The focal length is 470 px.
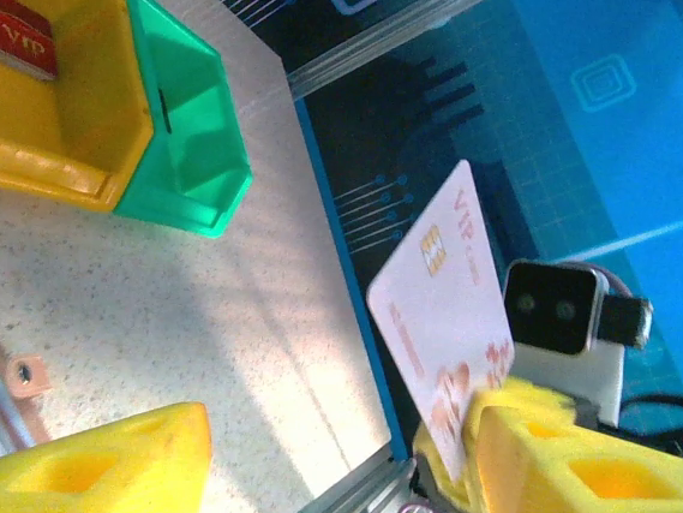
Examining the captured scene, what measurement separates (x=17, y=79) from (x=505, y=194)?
66.8 centimetres

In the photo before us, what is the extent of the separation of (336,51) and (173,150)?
0.56 meters

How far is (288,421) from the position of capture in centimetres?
48.4

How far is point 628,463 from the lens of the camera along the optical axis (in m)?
0.07

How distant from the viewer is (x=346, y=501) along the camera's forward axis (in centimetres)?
53.0

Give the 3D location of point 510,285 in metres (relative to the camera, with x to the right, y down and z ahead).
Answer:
(0.085, 0.014, 0.235)

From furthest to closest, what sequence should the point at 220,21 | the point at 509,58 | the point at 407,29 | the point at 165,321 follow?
the point at 407,29
the point at 509,58
the point at 220,21
the point at 165,321

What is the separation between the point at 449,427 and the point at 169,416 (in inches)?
3.42

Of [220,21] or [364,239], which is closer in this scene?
[220,21]

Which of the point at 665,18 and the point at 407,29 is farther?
the point at 407,29

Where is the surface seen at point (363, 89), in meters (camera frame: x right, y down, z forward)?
(0.041, -0.322, 0.904)

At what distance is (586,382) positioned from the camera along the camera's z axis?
0.686 ft

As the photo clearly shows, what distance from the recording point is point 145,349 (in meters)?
0.35

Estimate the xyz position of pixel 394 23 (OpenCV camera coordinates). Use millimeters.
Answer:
(97, -431, 864)

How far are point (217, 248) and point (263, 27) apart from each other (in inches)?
20.08

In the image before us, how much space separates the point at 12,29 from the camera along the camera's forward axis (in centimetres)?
32.8

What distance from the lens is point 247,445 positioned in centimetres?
41.5

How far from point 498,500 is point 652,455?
27 mm

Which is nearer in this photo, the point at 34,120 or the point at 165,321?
the point at 34,120

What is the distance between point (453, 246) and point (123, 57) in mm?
312

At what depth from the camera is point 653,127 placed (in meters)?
0.69

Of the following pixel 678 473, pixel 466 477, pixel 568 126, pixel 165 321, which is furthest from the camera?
pixel 568 126

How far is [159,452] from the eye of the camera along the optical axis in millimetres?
70
